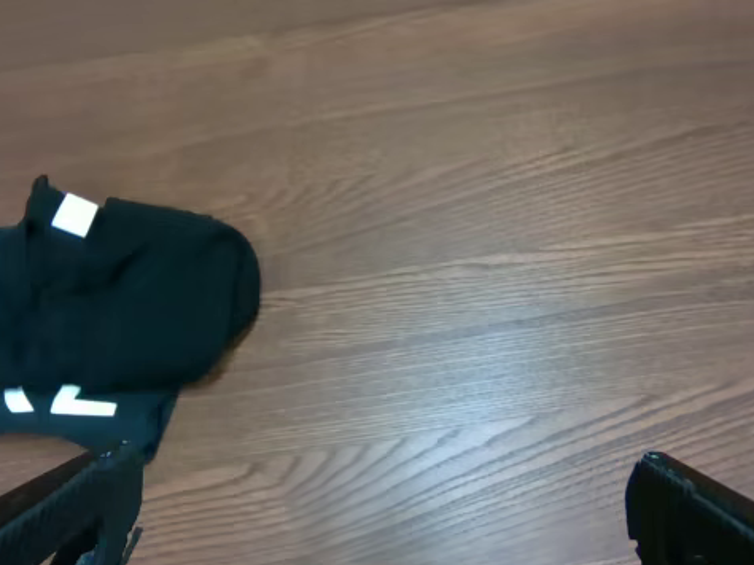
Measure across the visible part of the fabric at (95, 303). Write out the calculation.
Real size: about 16.8 cm
Opposite edges: (76, 386), (121, 200)
Apparent size = sqrt((121 - 76)^2 + (386 - 200)^2) = 191 px
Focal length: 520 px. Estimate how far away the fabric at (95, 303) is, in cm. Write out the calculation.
Distance = focal length * real size / apparent size = 520 * 16.8 / 191 = 45.7 cm
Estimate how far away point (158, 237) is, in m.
0.466
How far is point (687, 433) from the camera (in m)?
0.450
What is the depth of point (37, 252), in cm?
43.8
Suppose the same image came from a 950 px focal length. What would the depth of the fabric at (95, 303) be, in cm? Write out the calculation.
Distance = focal length * real size / apparent size = 950 * 16.8 / 191 = 83.6 cm
